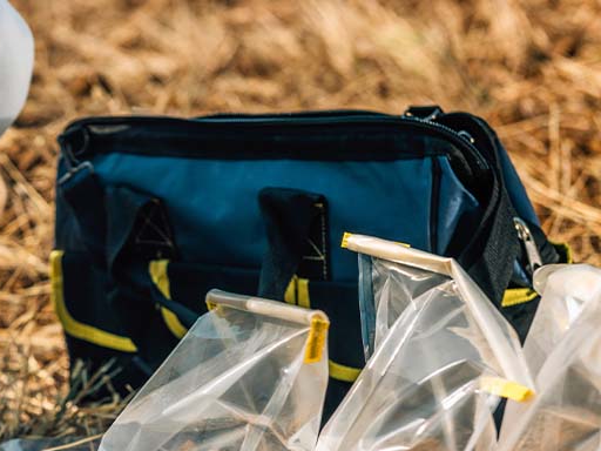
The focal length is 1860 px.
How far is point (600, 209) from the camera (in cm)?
191.8
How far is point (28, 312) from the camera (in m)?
1.880
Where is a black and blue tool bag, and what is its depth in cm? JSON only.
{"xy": [272, 223], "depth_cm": 141.1}
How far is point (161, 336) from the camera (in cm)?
154.9
